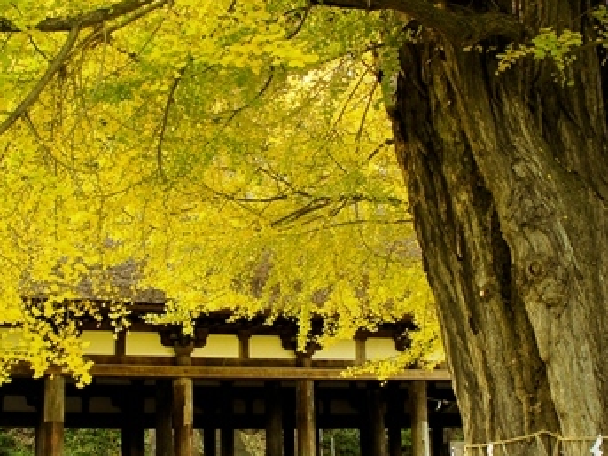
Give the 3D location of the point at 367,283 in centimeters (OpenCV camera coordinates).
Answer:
(81, 70, 1159)

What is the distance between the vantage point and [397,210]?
9582 mm

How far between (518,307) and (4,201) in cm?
362

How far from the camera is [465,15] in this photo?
19.4 ft

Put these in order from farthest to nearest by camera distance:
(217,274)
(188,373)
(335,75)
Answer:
(188,373), (217,274), (335,75)

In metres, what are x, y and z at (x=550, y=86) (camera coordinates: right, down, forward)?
(1.75, -1.00, 6.58)

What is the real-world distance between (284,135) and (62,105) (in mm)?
3382

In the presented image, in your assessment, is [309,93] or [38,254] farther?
[309,93]

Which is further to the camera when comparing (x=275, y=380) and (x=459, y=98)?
(x=275, y=380)

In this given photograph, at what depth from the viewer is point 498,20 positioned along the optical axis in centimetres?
594

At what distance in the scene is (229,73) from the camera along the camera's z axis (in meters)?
6.67

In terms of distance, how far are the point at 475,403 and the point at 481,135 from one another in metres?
2.03

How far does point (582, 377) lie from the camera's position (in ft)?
19.3

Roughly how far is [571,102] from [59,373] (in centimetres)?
855

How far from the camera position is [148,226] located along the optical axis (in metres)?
8.25

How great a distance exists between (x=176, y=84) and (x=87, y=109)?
0.67 metres

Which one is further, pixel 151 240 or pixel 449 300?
pixel 151 240

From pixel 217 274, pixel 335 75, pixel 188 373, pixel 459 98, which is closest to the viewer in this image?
pixel 459 98

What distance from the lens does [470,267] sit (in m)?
6.77

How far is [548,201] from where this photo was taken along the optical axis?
613cm

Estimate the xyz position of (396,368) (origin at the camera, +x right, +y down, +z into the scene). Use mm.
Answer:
(1157, 1759, 11377)

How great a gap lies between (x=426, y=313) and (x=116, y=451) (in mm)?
16644

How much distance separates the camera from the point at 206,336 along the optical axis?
1361 centimetres
